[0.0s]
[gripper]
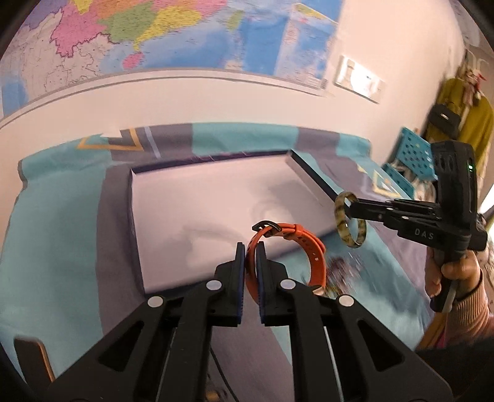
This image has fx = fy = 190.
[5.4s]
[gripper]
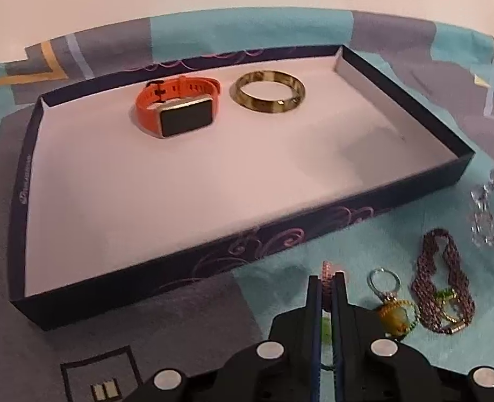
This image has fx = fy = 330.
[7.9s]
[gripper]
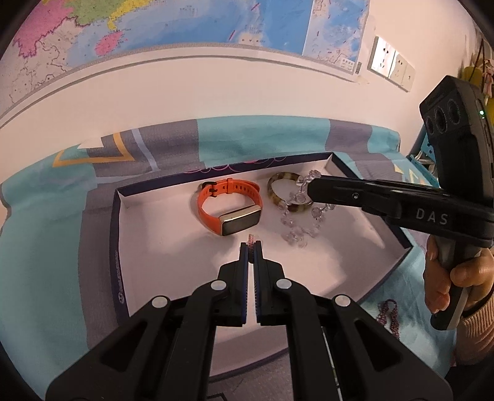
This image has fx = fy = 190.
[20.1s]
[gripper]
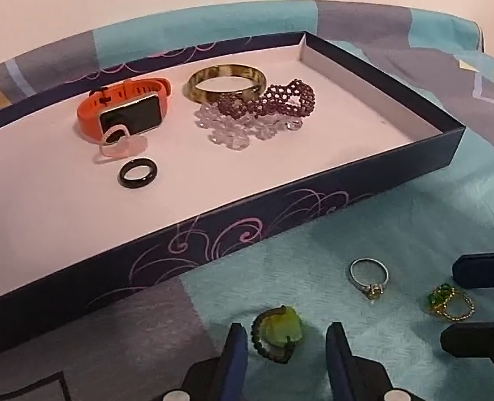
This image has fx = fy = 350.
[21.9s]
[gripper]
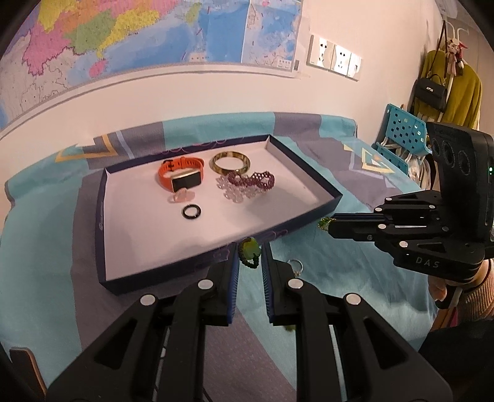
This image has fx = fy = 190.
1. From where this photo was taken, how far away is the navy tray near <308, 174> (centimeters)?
28.5 centimetres
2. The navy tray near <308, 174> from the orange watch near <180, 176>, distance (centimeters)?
18.9 centimetres
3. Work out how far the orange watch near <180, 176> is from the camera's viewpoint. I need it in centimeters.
23.2 centimetres
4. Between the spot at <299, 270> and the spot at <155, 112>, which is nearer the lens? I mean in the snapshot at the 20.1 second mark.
the spot at <299, 270>
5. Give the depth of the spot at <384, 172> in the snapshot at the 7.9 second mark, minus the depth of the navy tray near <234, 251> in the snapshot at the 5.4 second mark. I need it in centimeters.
16.3 centimetres
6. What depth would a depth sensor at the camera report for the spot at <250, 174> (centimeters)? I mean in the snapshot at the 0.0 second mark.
32.6 centimetres
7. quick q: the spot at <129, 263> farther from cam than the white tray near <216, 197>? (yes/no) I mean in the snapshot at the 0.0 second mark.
no
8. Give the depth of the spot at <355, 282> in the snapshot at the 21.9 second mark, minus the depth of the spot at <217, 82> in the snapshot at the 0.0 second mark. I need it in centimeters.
-12.9 centimetres
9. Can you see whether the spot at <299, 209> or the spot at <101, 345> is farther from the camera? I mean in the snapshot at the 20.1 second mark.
the spot at <299, 209>
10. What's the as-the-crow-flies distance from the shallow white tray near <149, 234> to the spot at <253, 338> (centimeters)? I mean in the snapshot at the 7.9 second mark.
13.4 centimetres
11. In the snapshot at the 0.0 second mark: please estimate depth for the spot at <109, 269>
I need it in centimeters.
15.8 centimetres
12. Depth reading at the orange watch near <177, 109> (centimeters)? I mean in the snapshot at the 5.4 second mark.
22.2 centimetres
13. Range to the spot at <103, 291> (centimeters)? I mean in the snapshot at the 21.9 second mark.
13.1 centimetres
